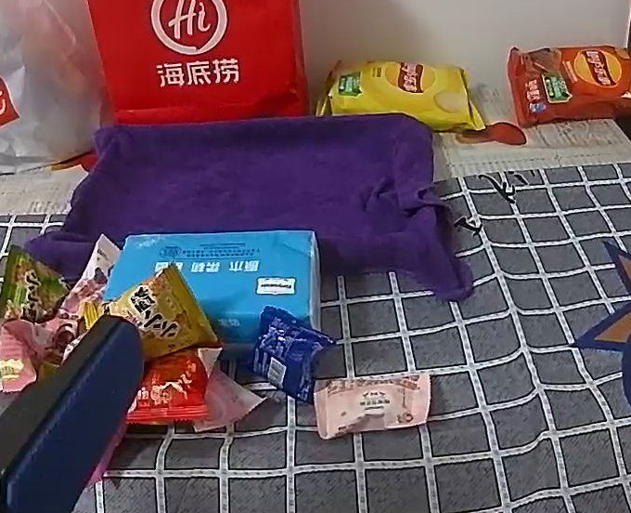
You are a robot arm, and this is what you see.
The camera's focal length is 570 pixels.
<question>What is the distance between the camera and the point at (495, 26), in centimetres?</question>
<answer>about 67.6 centimetres</answer>
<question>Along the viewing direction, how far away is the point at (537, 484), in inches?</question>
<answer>about 12.2 inches</answer>
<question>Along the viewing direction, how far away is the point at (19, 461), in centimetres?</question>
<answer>about 7.3 centimetres</answer>
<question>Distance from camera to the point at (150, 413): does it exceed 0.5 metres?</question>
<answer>no</answer>
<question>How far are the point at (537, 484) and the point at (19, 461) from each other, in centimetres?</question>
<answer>about 31.3 centimetres</answer>
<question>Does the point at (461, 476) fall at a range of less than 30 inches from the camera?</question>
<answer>yes</answer>
